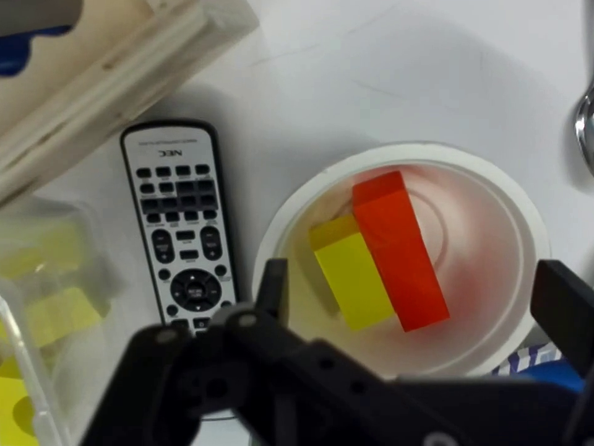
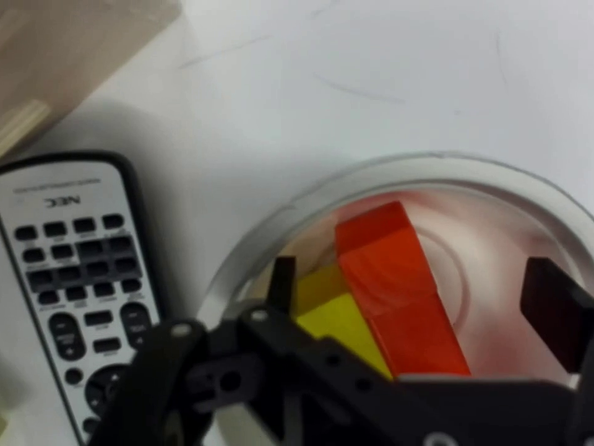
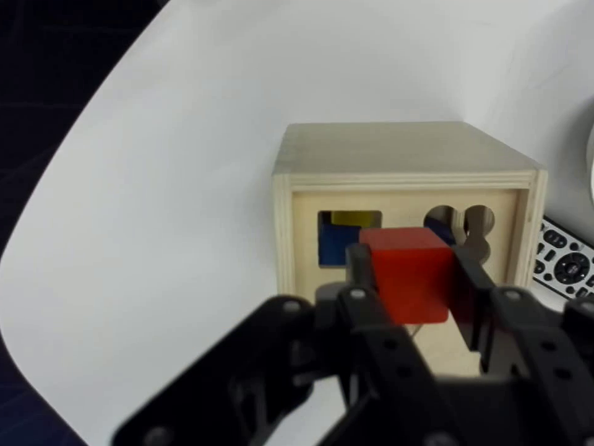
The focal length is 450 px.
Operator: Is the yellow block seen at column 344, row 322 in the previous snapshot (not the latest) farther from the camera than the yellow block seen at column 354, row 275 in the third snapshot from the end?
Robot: no
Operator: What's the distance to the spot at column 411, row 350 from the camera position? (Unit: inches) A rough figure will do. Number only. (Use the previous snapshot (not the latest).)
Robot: 7
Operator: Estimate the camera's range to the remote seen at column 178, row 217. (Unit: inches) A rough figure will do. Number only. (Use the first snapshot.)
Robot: 10
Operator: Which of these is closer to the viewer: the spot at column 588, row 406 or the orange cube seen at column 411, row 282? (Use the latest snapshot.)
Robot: spot at column 588, row 406
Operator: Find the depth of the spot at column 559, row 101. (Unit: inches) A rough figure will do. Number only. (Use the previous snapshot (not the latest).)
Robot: 7
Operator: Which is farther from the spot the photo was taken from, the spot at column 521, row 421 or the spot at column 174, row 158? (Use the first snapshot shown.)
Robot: spot at column 174, row 158
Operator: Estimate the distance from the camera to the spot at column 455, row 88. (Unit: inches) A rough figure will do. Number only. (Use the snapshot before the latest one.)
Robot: 7
